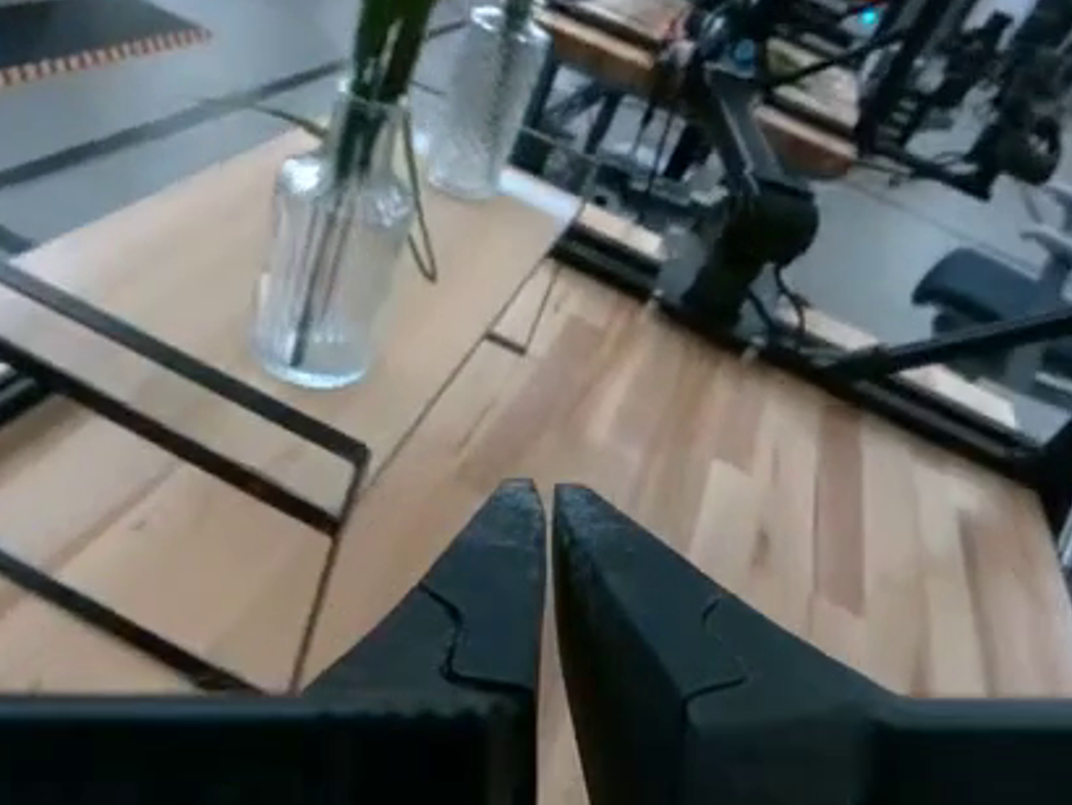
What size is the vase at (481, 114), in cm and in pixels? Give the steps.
Real size ≈ 12.2 cm
Edge pixels: (455, 195), (515, 14)
Apparent size = √((515 - 455)² + (195 - 14)²) = 191 px
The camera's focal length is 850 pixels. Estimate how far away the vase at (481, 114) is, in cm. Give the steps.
Depth = focal length · real size / apparent size = 850 · 12.2 / 191 = 54.3 cm
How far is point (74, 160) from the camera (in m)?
2.34
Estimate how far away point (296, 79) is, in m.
3.26
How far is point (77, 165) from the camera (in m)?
2.34
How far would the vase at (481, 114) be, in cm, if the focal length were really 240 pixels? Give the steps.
Depth = focal length · real size / apparent size = 240 · 12.2 / 191 = 15.3 cm
